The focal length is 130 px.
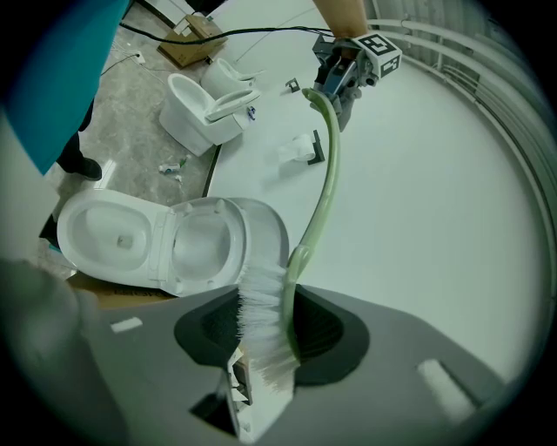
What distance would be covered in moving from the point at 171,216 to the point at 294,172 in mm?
691

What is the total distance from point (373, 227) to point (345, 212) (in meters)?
0.135

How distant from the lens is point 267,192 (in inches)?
31.68

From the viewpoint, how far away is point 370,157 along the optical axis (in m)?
0.535

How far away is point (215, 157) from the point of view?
1.277m

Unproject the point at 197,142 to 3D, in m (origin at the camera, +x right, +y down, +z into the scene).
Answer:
(-0.685, -0.685, 0.984)

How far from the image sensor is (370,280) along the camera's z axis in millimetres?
390

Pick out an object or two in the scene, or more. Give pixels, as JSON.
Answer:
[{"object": "handle", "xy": [332, 166]}]

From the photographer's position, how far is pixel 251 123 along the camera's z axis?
3.115 feet

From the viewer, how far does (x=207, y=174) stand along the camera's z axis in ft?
3.951

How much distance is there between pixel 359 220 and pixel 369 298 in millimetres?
306

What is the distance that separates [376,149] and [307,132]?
0.471 metres

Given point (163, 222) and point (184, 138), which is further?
point (184, 138)

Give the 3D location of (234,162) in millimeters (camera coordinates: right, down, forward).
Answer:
(-341, -495, 1080)

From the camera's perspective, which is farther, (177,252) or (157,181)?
(157,181)

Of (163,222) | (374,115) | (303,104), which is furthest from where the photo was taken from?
(303,104)

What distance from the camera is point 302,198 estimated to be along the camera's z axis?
683mm

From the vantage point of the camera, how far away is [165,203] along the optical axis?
82.7 centimetres
